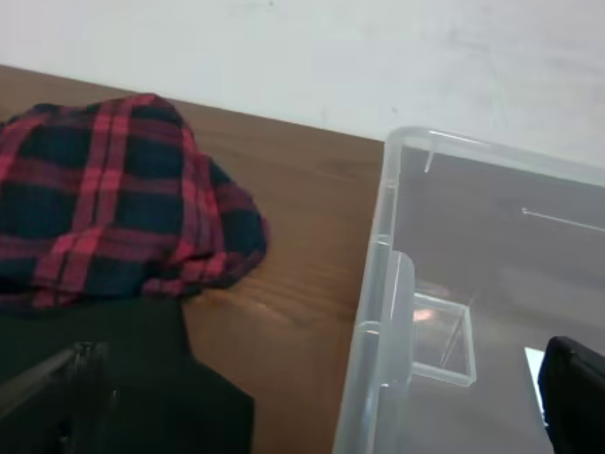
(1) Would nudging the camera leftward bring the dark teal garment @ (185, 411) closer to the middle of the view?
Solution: yes
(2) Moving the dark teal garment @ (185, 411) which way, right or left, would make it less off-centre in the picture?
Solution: right
